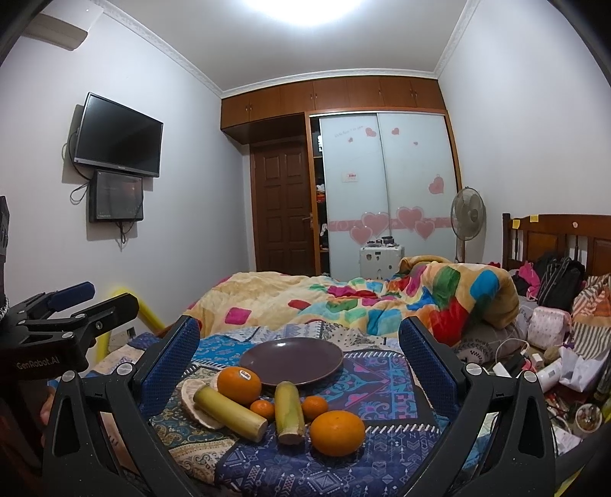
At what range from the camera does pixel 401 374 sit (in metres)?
0.34

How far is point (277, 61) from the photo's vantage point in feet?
5.93

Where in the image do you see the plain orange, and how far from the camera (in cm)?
[337,433], 19.1 cm

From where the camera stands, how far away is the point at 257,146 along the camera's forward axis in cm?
296.6

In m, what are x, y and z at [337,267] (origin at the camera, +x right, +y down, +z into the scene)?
(0.383, 0.136, 2.291)

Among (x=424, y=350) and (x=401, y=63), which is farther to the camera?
(x=401, y=63)

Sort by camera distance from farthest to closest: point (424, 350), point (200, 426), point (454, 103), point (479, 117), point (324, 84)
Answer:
point (324, 84), point (454, 103), point (479, 117), point (200, 426), point (424, 350)

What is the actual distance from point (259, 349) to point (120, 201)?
49.50 inches

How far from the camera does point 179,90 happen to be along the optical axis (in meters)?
1.57

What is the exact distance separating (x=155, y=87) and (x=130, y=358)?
1.92 metres

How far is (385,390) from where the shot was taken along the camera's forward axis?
0.998ft

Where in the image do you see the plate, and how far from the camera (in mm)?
[292, 361], 428 mm

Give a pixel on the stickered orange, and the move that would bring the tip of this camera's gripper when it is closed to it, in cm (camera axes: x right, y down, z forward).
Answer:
(239, 384), offset (-8.3, 14.6, 15.6)

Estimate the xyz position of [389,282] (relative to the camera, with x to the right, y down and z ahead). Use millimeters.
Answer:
(496, 160, 1221)

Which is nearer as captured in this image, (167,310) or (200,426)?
(200,426)

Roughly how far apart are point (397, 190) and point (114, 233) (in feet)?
7.68

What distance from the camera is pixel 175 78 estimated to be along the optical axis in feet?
4.85

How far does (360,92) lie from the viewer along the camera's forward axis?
2.02 metres

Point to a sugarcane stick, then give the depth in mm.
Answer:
(229,411), 237 mm

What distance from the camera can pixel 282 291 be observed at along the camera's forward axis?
1071mm

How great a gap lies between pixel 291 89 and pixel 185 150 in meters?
1.34
